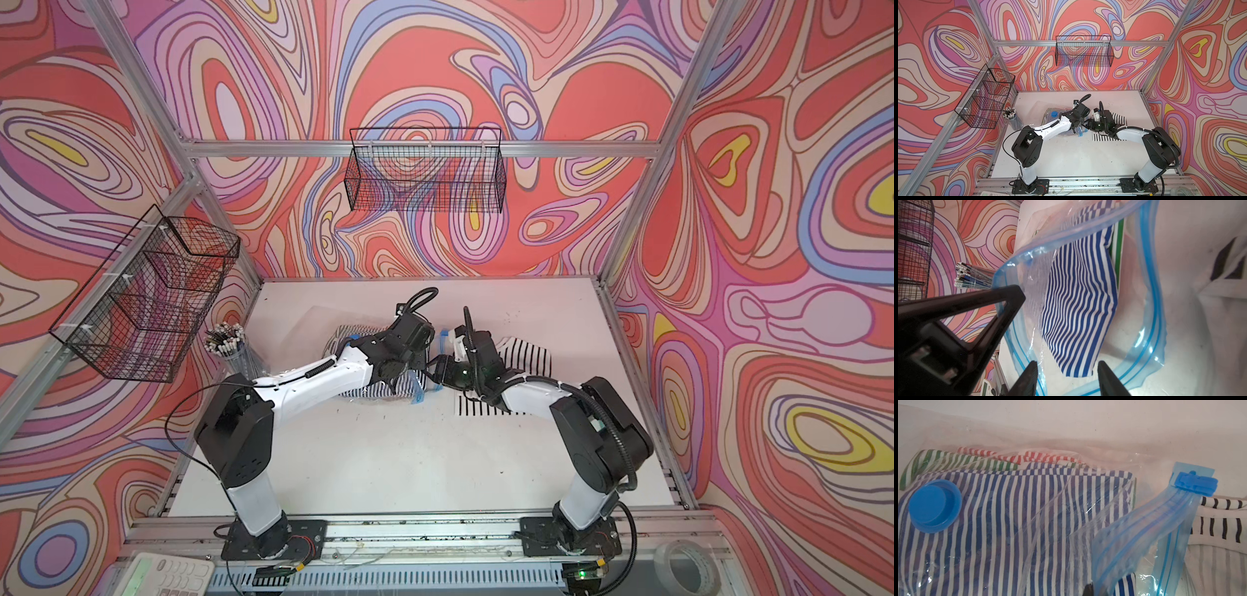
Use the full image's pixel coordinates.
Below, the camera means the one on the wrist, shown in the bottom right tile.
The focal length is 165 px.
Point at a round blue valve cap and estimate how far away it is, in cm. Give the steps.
Pixel: (935, 506)
Opposite edges: (919, 488), (950, 524)
Apparent size = sqrt((950 - 919)^2 + (524 - 488)^2) = 48 px
Actual size ≈ 4.5 cm
Depth = focal length * actual size / apparent size = 165 * 4.5 / 48 = 15.5 cm
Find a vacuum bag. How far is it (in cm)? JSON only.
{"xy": [932, 430], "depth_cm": 25.1}
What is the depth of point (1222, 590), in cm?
19.8
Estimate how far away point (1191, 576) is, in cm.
20.2
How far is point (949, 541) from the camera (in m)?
0.164
